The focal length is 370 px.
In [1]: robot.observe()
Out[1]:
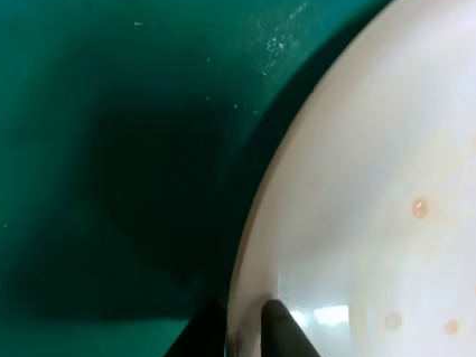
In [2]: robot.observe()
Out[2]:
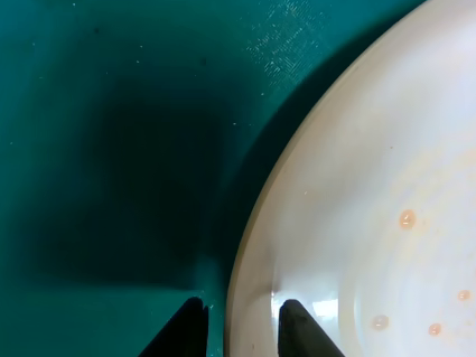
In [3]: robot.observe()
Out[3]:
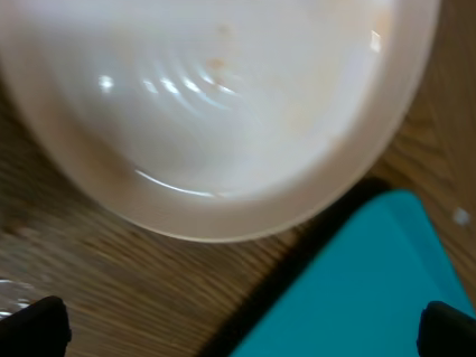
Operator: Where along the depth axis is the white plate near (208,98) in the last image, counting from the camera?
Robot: 16.0 centimeters.
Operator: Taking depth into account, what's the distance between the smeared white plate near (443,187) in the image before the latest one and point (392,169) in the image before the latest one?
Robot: 1.9 centimeters.
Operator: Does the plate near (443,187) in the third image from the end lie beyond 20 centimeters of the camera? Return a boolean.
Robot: False
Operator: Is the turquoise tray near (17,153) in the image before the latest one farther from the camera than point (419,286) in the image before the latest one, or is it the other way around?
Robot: Point (419,286) in the image before the latest one.
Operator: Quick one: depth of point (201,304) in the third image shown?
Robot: 20.9 centimeters.
